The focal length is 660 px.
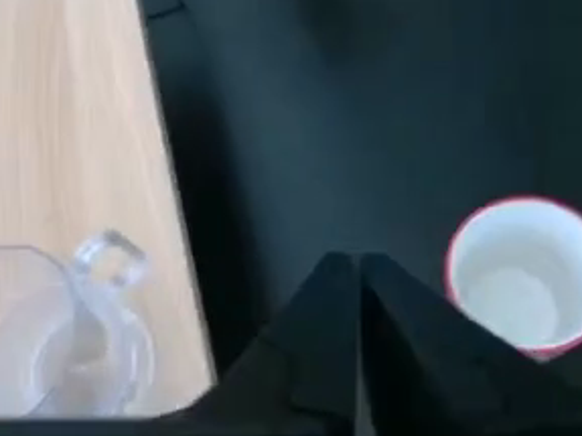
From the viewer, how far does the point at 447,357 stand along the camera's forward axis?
70mm

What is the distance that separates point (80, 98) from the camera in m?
0.40

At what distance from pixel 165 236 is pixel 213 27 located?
0.972 feet

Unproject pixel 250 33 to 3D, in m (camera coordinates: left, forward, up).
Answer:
(0.036, 0.575, 0.165)

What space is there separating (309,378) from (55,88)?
38.7 cm

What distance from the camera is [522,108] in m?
0.49

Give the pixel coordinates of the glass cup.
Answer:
(27, 333)

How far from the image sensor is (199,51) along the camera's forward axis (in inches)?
22.81

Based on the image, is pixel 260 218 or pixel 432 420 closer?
pixel 432 420

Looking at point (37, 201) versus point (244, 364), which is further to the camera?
point (37, 201)

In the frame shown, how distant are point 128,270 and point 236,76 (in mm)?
269

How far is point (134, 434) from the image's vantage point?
0.04m

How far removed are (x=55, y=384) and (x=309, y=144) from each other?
0.27 metres

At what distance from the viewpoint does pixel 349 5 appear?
1.850 feet

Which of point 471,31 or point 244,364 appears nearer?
point 244,364

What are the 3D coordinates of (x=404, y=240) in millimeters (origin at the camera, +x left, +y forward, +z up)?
(-82, 476, -15)

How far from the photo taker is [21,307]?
14.00 inches

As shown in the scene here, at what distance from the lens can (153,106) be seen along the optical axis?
1.268 feet
